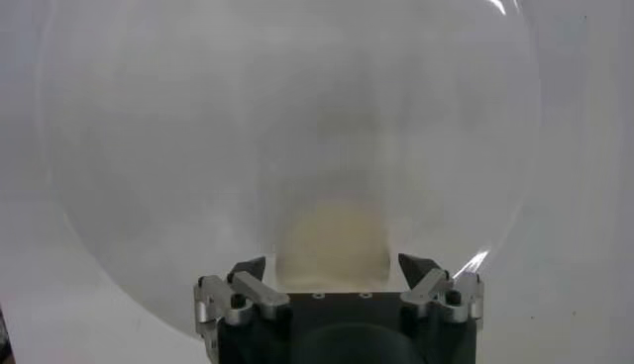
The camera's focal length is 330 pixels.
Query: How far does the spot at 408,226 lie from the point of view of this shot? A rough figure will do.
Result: Roughly 24 cm.
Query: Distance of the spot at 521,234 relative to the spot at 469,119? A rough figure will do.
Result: Roughly 11 cm.
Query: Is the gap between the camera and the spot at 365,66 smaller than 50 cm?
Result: Yes.
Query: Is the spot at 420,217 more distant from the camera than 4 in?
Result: Yes.
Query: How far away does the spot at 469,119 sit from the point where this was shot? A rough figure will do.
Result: Roughly 23 cm.
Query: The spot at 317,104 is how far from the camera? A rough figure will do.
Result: Roughly 22 cm.
